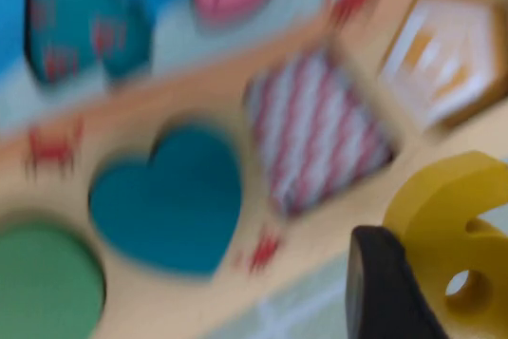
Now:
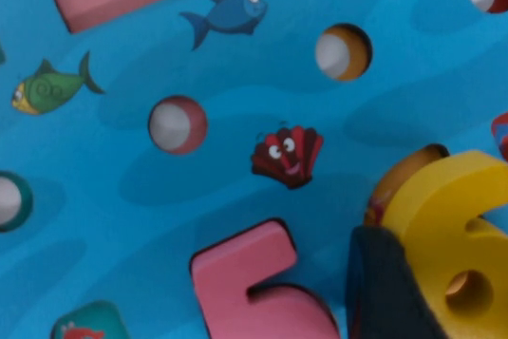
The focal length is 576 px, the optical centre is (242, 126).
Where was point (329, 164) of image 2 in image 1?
out of view
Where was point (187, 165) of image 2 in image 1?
out of view
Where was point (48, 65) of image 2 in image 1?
out of view
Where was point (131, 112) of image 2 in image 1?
out of view
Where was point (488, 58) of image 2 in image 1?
out of view
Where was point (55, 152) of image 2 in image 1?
out of view
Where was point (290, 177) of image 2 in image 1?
out of view
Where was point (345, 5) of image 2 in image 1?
out of view
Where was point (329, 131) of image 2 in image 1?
out of view
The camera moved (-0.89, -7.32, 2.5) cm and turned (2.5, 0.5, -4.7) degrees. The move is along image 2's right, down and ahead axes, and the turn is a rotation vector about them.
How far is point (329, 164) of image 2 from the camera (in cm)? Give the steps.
Same point in image 1: out of view, so can't triangulate
Depth by eye ≈ 12.0 cm
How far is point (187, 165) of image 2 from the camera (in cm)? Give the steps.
Same point in image 1: out of view, so can't triangulate
Depth by eye ≈ 11.7 cm
